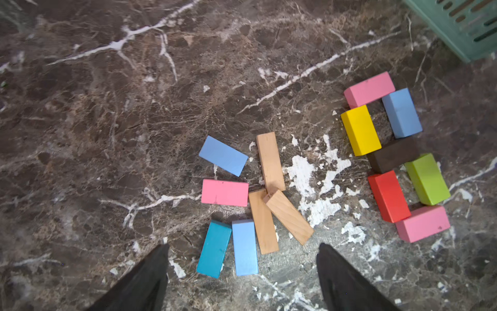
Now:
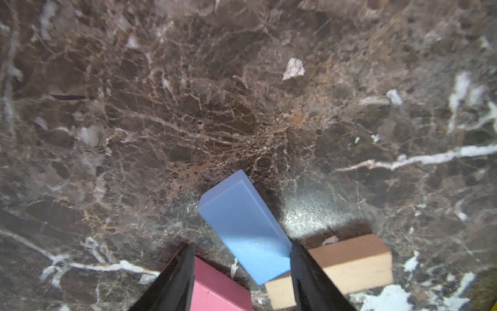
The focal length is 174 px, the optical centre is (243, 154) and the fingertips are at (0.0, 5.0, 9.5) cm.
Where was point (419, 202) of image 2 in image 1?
[277, 112]
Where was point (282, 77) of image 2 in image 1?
[203, 92]
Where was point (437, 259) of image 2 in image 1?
[304, 134]
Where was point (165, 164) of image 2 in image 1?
[172, 137]
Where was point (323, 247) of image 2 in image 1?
[250, 148]
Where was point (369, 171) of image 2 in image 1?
[249, 109]
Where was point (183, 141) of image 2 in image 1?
[177, 126]
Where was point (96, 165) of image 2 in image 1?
[146, 149]
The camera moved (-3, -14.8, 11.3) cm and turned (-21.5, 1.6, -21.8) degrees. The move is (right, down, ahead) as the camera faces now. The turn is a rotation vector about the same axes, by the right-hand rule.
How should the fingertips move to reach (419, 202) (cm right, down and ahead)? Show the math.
Match in image 1: (277, 112)
Lens distortion: small
Without the rotation = (277, 112) rotated by (21.5, -1.6, 21.8) degrees = (306, 53)
Shift in y = 53 - 202 = -149 px
Pixels from centre = 53 - 154 = -101 px
Depth = (focal length · move down - pixels from centre · move ahead) / shift = (174 · (-14.8) - (-101) · 11.3) / (-149) = (-2575.2 - (-1141.3)) / (-149) = -1433.9 / (-149) = 9.6 cm
Right of the camera ≈ 9.8 cm
Down from the camera ≈ 2.5 cm
From the fingertips = (right, down, depth) - fingertips = (9.8, 2.5, 9.6) - (0.0, 5.0, 9.5) = (9.8, -2.5, 0.1) cm
Between the fingers? no
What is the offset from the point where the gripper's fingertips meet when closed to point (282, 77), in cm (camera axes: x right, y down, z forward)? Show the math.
Match in image 1: (203, 92)
Lens distortion: small, but non-square pixels can throw off triangulation
Depth ≈ 8.5 cm
Right of the camera ≈ 1.9 cm
Down from the camera ≈ -3.5 cm
From the fingertips = (right, down, depth) - fingertips = (1.9, -3.5, 8.5) - (0.0, 5.0, 9.5) = (1.9, -8.5, -1.0) cm
Between the fingers? no
